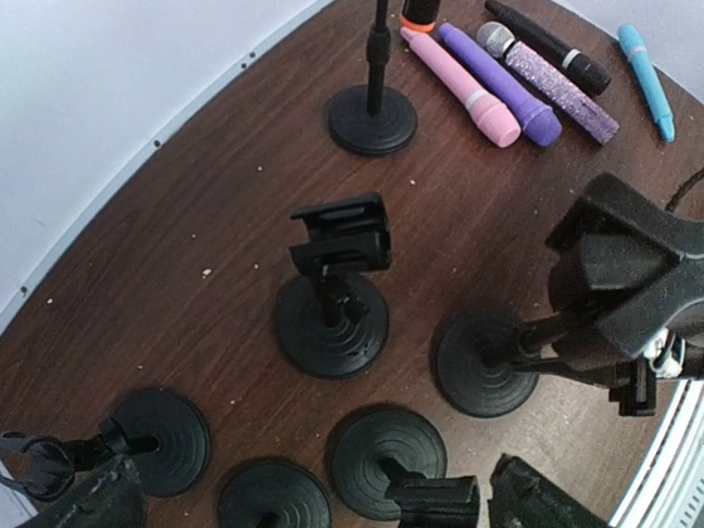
To reach the clip stand at (342, 330), the hand has to go right.
The photo places the clip stand at (342, 330) at a depth of 15.8 inches.
